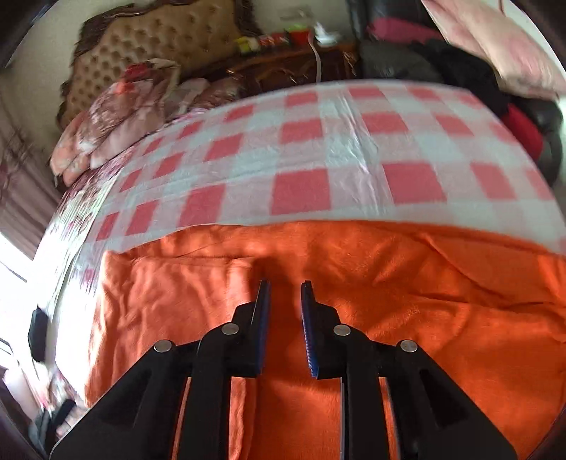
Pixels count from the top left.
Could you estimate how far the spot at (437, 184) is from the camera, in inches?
~6.5 inches
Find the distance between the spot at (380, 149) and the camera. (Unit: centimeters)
~20.7 centimeters
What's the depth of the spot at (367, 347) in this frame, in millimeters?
~65 millimeters
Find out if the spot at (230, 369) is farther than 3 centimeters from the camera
yes
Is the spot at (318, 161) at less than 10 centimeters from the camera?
no
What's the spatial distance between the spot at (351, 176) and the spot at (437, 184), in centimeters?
~8.7 centimeters
